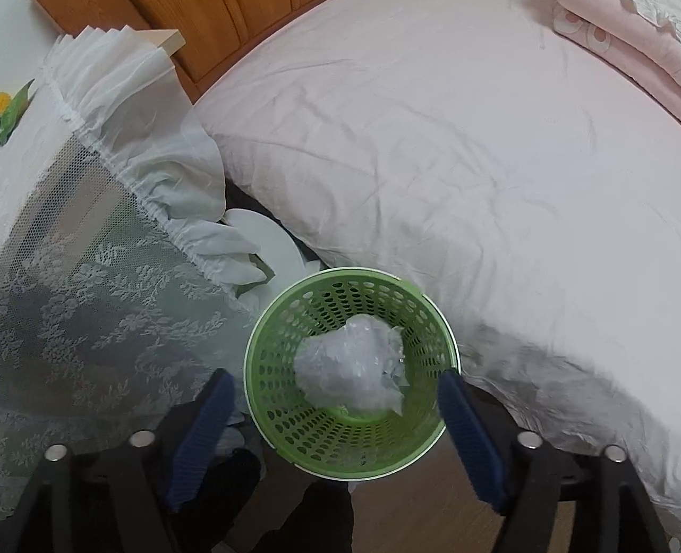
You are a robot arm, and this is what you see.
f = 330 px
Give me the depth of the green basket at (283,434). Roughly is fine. About 39 centimetres.
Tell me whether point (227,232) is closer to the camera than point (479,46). Yes.
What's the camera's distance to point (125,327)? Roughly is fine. About 32 centimetres.
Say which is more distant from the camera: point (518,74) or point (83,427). Point (518,74).
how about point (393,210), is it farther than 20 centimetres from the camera Yes.
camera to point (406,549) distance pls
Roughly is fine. About 72 centimetres.
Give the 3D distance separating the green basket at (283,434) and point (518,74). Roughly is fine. About 79 centimetres.
